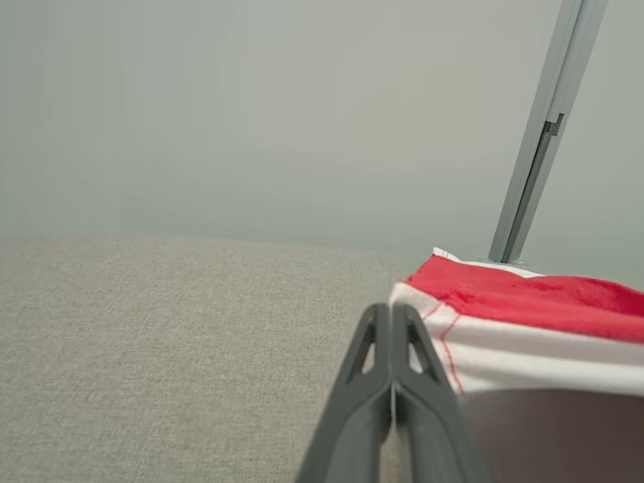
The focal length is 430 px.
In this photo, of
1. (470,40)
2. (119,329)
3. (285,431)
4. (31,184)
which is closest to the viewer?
(285,431)

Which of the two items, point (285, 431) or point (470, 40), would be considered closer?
point (285, 431)

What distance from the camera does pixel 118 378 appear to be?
257 mm

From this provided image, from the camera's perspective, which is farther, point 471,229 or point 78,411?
point 471,229

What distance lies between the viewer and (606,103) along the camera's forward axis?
0.633 meters

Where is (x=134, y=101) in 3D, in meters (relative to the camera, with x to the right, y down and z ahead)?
(-0.254, -0.191, 0.664)

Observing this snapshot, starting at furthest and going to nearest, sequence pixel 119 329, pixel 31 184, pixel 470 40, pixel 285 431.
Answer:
pixel 31 184
pixel 470 40
pixel 119 329
pixel 285 431

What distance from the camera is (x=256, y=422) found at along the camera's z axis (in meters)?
0.228

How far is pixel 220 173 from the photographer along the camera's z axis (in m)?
0.700

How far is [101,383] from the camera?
0.837ft

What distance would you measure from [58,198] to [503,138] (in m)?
0.687

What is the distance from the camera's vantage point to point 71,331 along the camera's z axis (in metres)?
0.300

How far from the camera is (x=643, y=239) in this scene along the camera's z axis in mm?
714

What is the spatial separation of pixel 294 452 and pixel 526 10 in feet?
2.123

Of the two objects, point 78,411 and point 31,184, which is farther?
point 31,184

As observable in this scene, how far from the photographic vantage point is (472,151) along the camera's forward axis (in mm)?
668

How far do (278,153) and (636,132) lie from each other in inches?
22.87

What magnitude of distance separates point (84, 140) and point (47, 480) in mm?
586

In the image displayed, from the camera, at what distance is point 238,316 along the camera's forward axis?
31.6 cm

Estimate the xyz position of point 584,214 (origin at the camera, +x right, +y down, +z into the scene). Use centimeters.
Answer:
(46.8, -5.2, 70.9)

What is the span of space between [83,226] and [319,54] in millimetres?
450

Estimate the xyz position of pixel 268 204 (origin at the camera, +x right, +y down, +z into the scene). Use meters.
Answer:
(-0.080, -0.057, 0.717)

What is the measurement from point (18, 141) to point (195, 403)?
0.619 m
